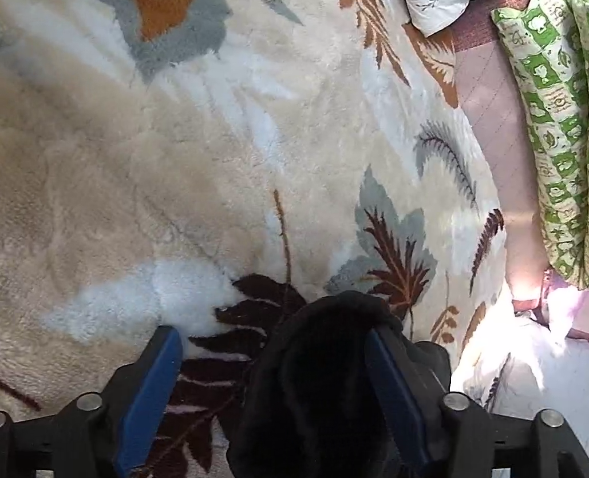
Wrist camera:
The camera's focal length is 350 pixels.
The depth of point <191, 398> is 11.7 centimeters.
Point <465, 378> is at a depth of 44.7 centimeters.
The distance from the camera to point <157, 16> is 9.8 centimeters.
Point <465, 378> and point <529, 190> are 31.8 centimeters apart.
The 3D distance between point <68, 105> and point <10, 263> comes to 4.6 centimeters.
